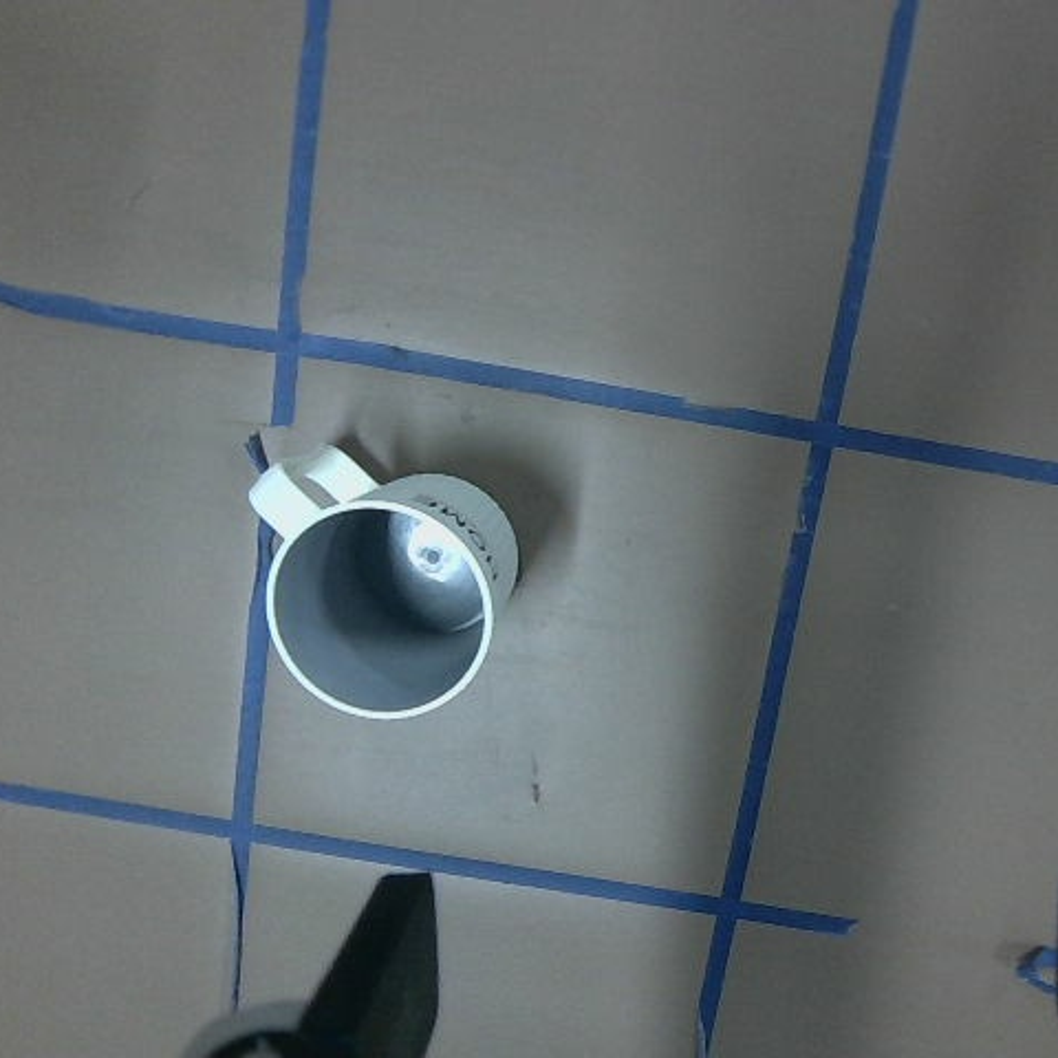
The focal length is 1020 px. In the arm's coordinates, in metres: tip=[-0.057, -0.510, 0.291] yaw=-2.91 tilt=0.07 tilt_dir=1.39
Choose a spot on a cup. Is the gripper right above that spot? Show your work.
Cup: at (393, 574)
Spot straight below the gripper: (711, 539)
Offset right in the image: about -0.145 m
Offset up in the image: about -0.013 m
Image right, in the arm's axes = (cos(yaw), sin(yaw)) = (cos(-2.91), sin(-2.91)) = (-0.973, -0.230)
Image up, in the arm's axes = (-sin(yaw), cos(yaw)) = (0.230, -0.973)
Move = offset right * image right + offset up * image up = -0.145 * (-0.973, -0.230) + (-0.013) * (0.230, -0.973) = (0.138, 0.046) m
New position = tip + move = (-0.057, -0.510) + (0.138, 0.046) = (0.081, -0.464) m
Length of the move = sqrt(0.138^2 + 0.046^2) = 0.145 m
Lined up (within 0.02 m)? 0.145 >= 0.02, so no
